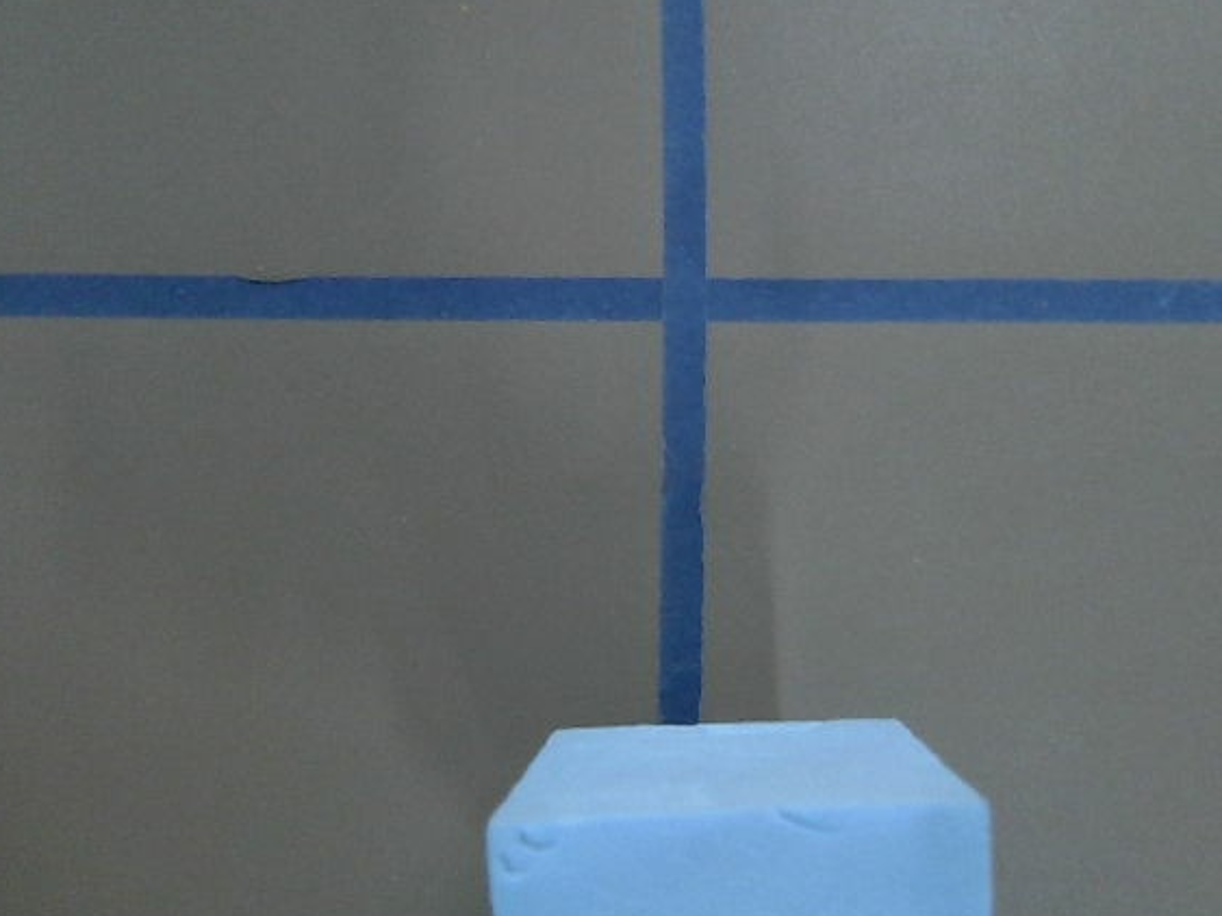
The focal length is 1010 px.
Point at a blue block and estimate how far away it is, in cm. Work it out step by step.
Location: (732, 841)
Opposite edges: (489, 841), (988, 841)
Size in the image = 988 − 489 = 499 px
Physical size ≈ 6.6 cm
Depth = focal length × physical size / size in the image = 1010 × 6.6 / 499 = 13.4 cm
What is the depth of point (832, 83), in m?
0.232
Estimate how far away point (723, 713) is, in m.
0.226
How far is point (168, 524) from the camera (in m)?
0.229
